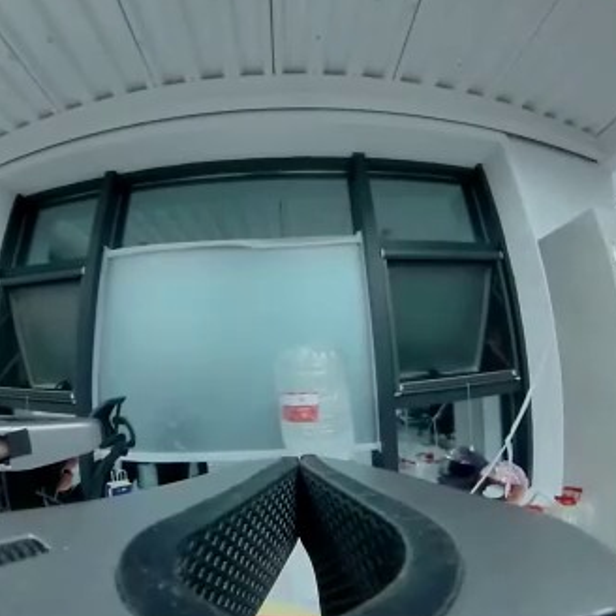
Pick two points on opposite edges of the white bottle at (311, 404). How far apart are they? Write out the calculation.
True span: about 22.9 cm
Edge pixels: (280, 407), (348, 401)
Apparent span = sqrt((348 - 280)^2 + (407 - 401)^2) = 68 px
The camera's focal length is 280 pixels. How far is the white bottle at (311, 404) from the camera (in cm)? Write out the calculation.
Distance = focal length * true span / apparent span = 280 * 22.9 / 68 = 94.3 cm
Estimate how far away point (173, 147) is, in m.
1.490
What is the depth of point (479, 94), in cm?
142.7
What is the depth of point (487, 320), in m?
1.729
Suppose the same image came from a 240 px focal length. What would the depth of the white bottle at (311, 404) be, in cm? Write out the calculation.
Distance = focal length * true span / apparent span = 240 * 22.9 / 68 = 80.8 cm
